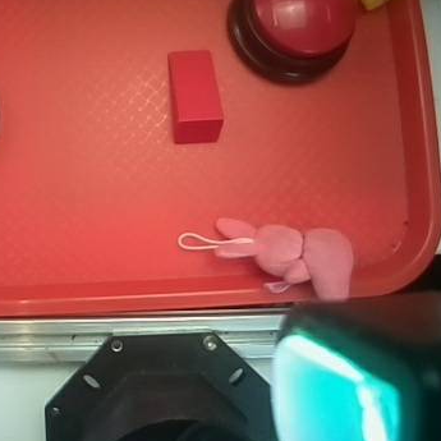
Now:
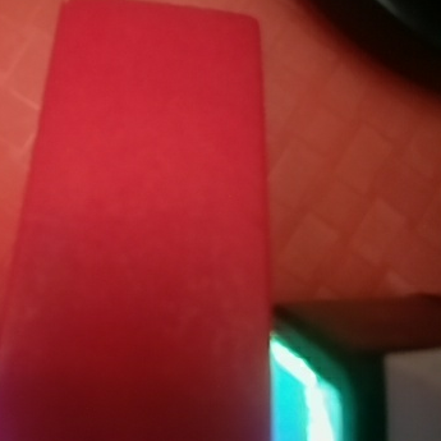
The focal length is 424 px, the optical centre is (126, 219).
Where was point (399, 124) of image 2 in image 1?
[256, 83]
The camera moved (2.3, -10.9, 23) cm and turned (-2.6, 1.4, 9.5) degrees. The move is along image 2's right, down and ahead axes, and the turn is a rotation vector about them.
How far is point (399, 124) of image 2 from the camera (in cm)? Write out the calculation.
Same point in image 1: (256, 83)
Lens distortion: too large to triangulate
Depth by eye ~ 6.6 cm
